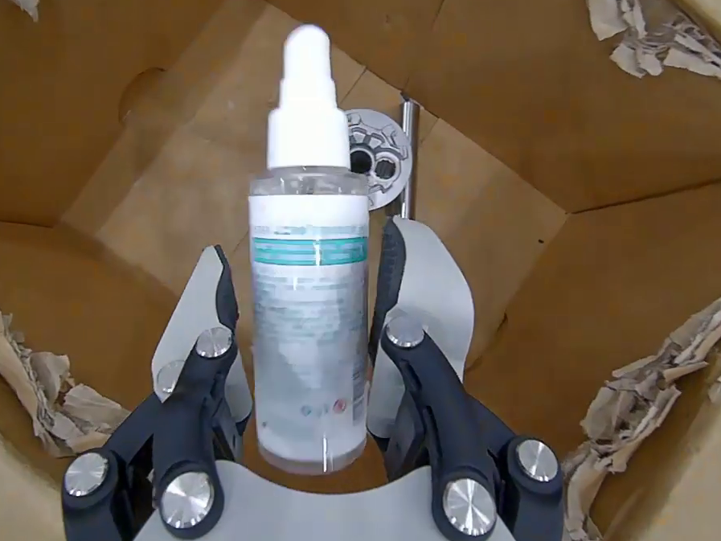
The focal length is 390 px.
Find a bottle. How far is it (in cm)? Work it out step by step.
Location: (308, 342)
Endpoints: (309, 25), (309, 474)
Size in the image = 474 − 25 = 449 px
Actual size ≈ 13.4 cm
Distance = focal length × actual size ÷ size in the image = 390 × 13.4 ÷ 449 = 11.6 cm
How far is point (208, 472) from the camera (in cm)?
6.2
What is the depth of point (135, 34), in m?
0.21
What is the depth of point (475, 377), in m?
0.25
